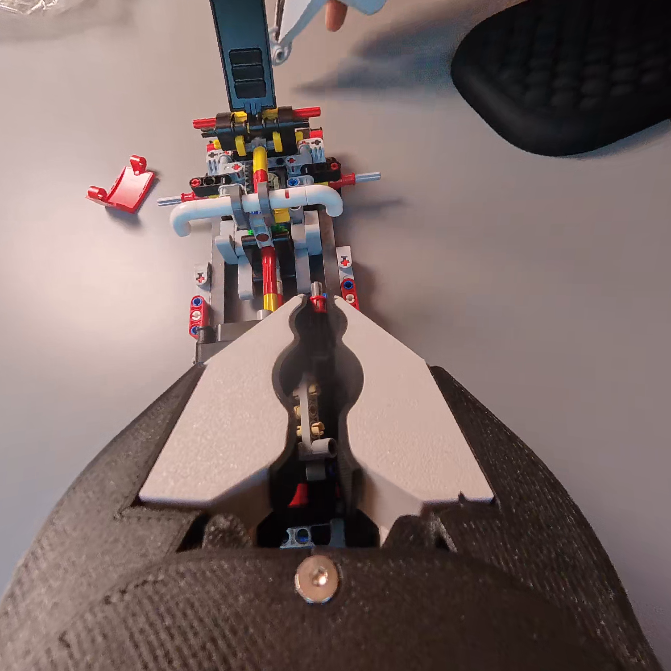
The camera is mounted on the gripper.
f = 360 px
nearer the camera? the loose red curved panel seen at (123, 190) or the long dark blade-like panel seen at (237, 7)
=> The long dark blade-like panel
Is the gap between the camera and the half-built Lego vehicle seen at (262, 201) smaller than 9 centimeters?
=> Nope
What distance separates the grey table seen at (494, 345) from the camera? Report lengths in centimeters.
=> Around 19.4 centimeters
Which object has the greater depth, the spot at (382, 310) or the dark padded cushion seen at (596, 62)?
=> The dark padded cushion seen at (596, 62)
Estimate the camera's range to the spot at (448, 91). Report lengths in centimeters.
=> Around 26.0 centimeters
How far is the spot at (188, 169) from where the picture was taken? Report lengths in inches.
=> Around 9.6 inches
